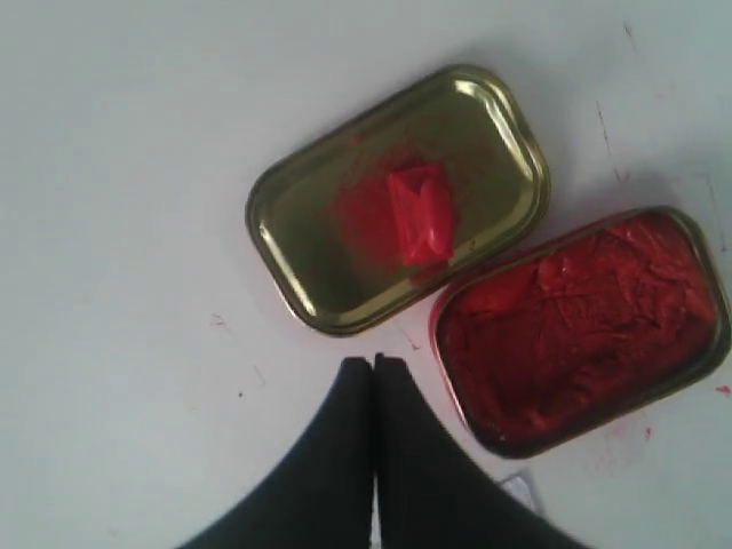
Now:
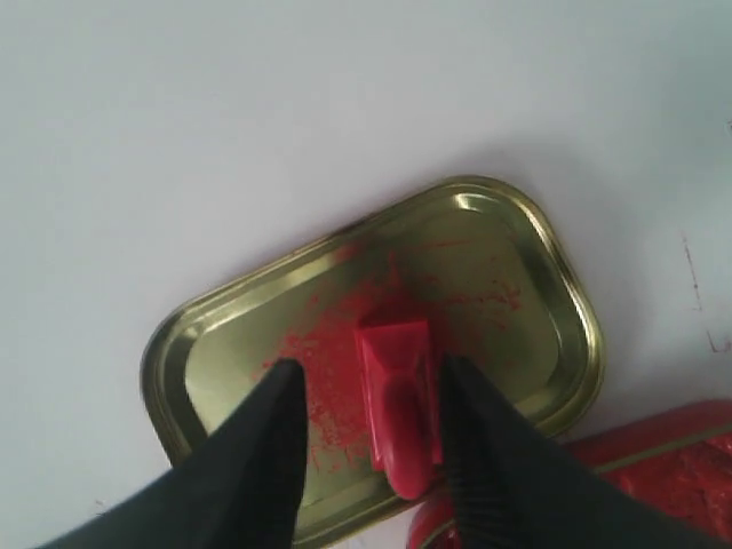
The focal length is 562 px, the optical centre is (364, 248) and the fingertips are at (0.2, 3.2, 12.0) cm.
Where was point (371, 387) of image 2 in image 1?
[405, 210]
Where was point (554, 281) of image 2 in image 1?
[516, 140]
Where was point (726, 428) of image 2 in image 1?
[623, 217]
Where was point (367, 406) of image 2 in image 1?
[401, 225]
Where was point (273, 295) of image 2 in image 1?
[329, 159]
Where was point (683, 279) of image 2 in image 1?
[597, 134]
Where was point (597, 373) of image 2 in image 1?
[546, 197]
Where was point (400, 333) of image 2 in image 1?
[422, 173]
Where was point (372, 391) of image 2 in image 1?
[405, 212]
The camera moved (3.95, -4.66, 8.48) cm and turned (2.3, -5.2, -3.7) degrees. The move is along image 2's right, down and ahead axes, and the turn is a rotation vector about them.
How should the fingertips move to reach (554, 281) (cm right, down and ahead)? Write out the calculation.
In image 1: (516, 140)
Lens distortion: small
With the camera's turn undone = (516, 140) rotated by (-2.3, 5.2, 3.7) degrees = (577, 172)
Disparity in y = 172 − 281 = -109 px
Pixels from centre = 172 − 248 = -76 px
Depth = (focal length × move down − pixels from centre × move ahead) / disparity = (562 × (-4.66) − (-76) × 8.48) / (-109) = (-2618.92 − (-644.48)) / (-109) = -1974.44 / (-109) = 18.1 cm
Right of the camera = (x − centre x) × depth / focal length = (554 − 364) × 18.1 / 562 = 6.1 cm
Down from the camera = (y − centre y) × depth / focal length = (281 − 248) × 18.1 / 562 = 1.1 cm
Offset = (right, down, depth) − fingertips = (6.1, 1.1, 18.1) − (0.2, 3.2, 12.0) = (5.9, -2.1, 6.1) cm
Between the fingers? no
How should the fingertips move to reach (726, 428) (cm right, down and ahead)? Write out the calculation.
In image 1: (623, 217)
Lens distortion: small
With the camera's turn undone = (623, 217) rotated by (-2.3, 5.2, 3.7) degrees = (688, 258)
Disparity in y = 258 − 428 = -170 px
Pixels from centre = 258 − 248 = 10 px
Depth = (focal length × move down − pixels from centre × move ahead) / disparity = (562 × (-4.66) − 10 × 8.48) / (-170) = (-2618.92 − 84.8) / (-170) = -2703.72 / (-170) = 15.9 cm
Right of the camera ≈ 10.1 cm
Down from the camera ≈ 5.0 cm
Offset = (right, down, depth) − fingertips = (10.1, 5.0, 15.9) − (0.2, 3.2, 12.0) = (9.9, 1.8, 3.9) cm
Between the fingers? no
